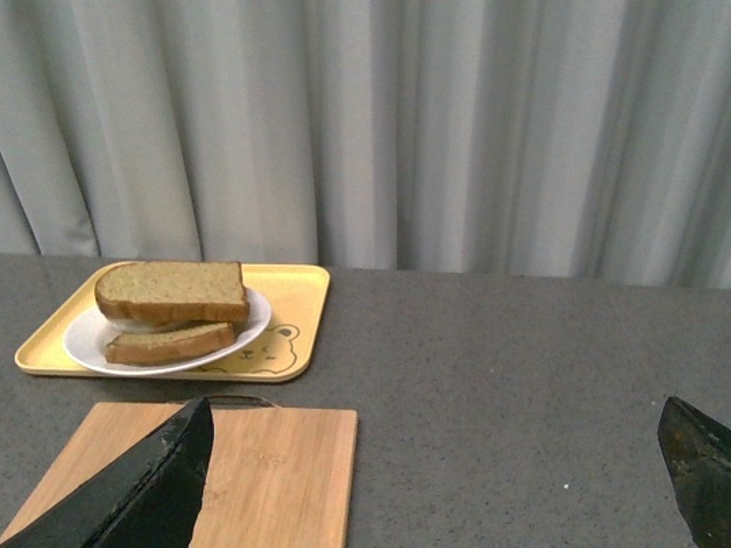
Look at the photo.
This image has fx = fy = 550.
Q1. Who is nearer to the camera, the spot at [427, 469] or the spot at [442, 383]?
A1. the spot at [427, 469]

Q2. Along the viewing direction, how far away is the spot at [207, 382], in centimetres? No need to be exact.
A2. roughly 54 cm

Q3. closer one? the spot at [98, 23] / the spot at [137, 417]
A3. the spot at [137, 417]

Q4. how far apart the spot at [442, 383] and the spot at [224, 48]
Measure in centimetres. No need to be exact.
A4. roughly 44 cm

